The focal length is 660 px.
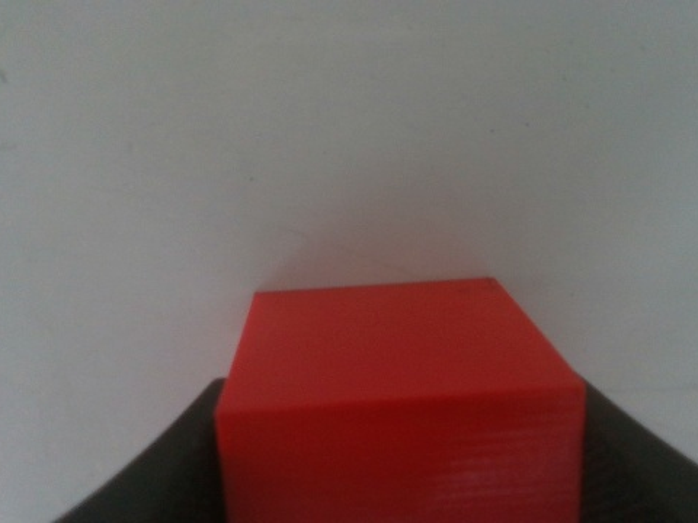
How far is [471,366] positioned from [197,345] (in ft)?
0.209

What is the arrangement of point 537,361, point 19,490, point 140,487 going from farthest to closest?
1. point 19,490
2. point 537,361
3. point 140,487

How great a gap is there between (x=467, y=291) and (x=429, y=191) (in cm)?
2.3

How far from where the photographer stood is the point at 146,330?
0.138 metres

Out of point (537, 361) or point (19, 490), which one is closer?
point (537, 361)

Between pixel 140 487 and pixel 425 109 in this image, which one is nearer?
pixel 140 487

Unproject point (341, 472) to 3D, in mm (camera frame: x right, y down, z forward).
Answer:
(-1, 29, 91)

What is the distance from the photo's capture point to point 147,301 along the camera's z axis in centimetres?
13.6

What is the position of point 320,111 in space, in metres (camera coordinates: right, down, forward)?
(-0.005, -0.029, 0.128)

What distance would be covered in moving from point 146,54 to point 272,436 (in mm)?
75

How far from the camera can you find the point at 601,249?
13.8 centimetres

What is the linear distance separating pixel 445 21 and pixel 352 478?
0.084 meters

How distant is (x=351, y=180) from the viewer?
0.431 ft

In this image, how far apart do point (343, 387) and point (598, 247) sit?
0.238 ft

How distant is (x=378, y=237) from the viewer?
0.135 meters

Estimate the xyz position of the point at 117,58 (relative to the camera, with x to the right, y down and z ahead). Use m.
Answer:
(-0.042, -0.037, 0.124)

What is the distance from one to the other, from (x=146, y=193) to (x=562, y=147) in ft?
0.272

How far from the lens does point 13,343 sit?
138mm

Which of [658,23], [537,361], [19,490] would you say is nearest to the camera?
[537,361]

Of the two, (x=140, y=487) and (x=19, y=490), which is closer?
(x=140, y=487)

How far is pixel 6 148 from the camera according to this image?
127 mm

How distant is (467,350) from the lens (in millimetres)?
107

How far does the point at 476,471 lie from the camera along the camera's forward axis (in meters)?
0.092
